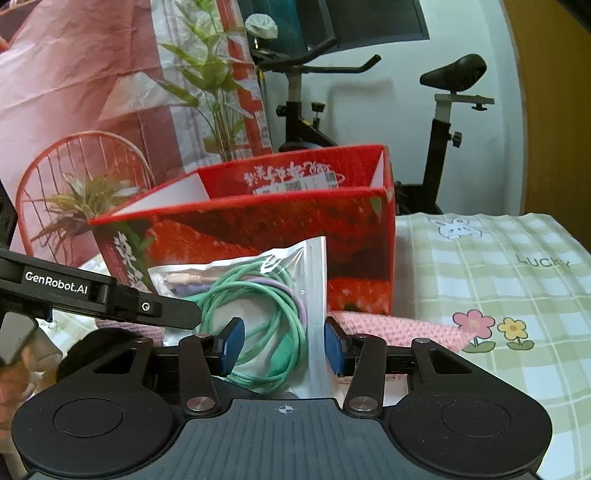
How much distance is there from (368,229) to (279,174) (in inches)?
10.40

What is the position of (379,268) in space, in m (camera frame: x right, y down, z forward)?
(0.060, 0.007, 0.165)

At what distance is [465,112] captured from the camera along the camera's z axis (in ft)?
2.69

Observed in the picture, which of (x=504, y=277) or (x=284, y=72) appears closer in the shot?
(x=504, y=277)

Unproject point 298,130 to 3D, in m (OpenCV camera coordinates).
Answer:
(0.061, -0.520, 1.047)

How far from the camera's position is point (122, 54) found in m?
0.51

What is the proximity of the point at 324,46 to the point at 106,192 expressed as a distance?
733 mm

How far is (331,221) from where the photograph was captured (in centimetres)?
15.9

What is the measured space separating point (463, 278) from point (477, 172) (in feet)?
3.21

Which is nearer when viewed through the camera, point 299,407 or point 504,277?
point 299,407

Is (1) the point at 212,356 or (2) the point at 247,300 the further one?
(2) the point at 247,300

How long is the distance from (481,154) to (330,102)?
74.2 centimetres

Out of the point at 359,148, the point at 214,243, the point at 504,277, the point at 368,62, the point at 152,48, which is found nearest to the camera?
the point at 214,243

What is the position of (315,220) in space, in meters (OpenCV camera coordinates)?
(0.019, -0.022, 0.162)

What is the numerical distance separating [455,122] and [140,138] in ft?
3.77

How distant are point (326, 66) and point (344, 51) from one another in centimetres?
12.7

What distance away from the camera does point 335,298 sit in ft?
0.61

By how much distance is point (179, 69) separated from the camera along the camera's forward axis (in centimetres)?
66.8

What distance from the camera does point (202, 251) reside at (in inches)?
8.17

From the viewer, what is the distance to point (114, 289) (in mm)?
120

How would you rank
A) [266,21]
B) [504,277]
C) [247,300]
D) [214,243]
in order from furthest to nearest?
[266,21], [504,277], [214,243], [247,300]

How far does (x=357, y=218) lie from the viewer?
0.15 meters

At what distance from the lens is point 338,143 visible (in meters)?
1.25
